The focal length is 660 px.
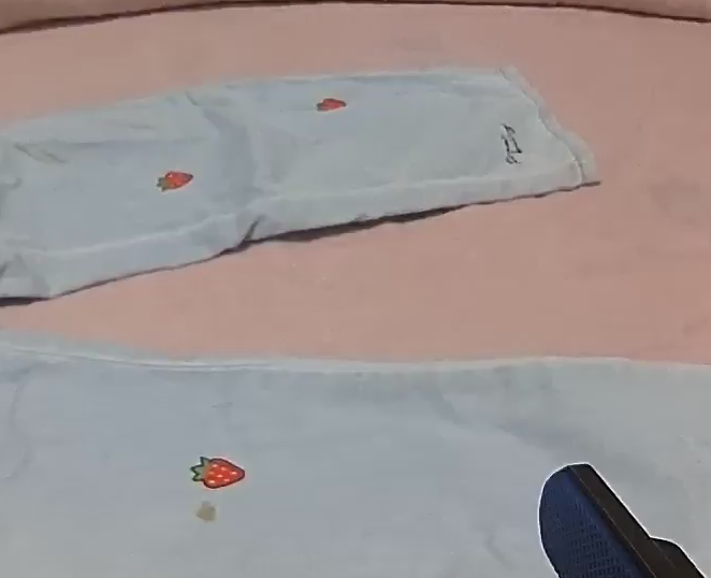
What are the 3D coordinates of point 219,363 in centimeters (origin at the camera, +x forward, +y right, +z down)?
(29.5, -6.1, 3.4)

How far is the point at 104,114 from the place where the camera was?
0.42 meters

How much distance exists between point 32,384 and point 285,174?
188 millimetres

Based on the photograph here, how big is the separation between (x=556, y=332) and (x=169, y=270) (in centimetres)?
20.2

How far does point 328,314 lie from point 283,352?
0.03 meters

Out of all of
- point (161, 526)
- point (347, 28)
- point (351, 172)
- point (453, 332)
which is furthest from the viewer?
point (347, 28)

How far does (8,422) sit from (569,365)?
26.0 cm

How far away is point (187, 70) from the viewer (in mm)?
476

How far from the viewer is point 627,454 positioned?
10.48 inches

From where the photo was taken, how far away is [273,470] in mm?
259

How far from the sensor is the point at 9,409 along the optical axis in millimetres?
268

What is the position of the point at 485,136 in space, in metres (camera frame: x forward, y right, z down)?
(0.422, 0.088, -0.099)

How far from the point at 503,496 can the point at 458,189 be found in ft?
0.62

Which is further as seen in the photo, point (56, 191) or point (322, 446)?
point (56, 191)

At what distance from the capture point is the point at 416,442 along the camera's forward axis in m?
0.27

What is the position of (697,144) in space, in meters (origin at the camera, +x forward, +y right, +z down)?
(0.436, 0.257, -0.104)

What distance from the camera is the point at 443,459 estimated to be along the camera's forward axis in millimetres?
266

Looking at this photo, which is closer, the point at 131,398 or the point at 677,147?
the point at 131,398

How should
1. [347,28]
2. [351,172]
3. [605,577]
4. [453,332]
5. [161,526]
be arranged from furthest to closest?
[347,28] > [351,172] > [453,332] > [161,526] > [605,577]

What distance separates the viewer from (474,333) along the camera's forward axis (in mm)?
316

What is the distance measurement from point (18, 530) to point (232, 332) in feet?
0.45

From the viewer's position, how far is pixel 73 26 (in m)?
0.54

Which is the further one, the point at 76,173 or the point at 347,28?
the point at 347,28
